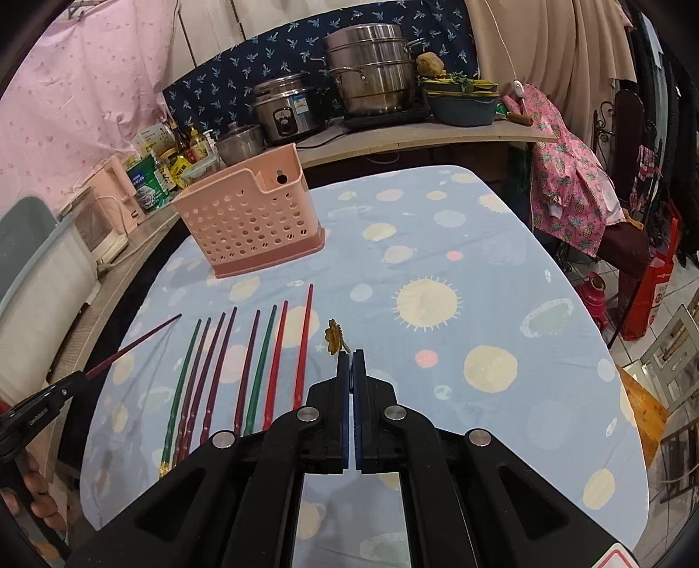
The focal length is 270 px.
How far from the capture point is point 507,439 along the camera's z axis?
15.3cm

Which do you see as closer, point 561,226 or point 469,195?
point 469,195

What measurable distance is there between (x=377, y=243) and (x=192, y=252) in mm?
397

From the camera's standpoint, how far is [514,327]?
21.6 cm

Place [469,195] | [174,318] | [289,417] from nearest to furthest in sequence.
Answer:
[289,417] < [174,318] < [469,195]

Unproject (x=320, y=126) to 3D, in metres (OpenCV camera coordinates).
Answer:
(-0.114, -0.616, 0.862)

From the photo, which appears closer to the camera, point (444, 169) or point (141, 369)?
point (141, 369)

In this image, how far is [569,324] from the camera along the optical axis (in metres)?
0.196

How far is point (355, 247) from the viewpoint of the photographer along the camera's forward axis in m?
0.356

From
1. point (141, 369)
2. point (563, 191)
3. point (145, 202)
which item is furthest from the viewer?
point (145, 202)

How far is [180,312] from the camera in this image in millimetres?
358

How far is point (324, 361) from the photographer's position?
0.804ft

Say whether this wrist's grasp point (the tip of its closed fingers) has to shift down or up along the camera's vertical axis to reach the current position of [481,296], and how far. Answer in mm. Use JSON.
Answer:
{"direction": "up", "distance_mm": 34}

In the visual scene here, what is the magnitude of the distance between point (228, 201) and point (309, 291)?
0.157m

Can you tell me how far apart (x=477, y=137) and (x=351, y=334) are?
24.47 inches

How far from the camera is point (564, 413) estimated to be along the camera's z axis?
148 mm

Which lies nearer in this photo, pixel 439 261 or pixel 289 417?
pixel 289 417

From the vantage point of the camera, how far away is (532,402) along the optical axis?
165mm

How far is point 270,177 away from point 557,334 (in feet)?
1.301

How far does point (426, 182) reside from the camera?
1.476 ft

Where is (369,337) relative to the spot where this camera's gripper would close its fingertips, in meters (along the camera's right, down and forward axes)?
(0.016, 0.004, 0.122)

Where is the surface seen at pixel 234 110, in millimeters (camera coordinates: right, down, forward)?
(-544, -853, 965)

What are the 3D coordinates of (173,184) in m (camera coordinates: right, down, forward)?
(-0.720, -0.440, 0.856)

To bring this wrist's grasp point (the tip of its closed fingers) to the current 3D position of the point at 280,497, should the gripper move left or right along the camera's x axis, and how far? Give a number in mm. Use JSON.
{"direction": "left", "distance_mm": 17}

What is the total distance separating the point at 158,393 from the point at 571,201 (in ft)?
3.704

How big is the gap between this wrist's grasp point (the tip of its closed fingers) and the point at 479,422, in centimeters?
11.9

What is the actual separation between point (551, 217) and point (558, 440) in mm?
859
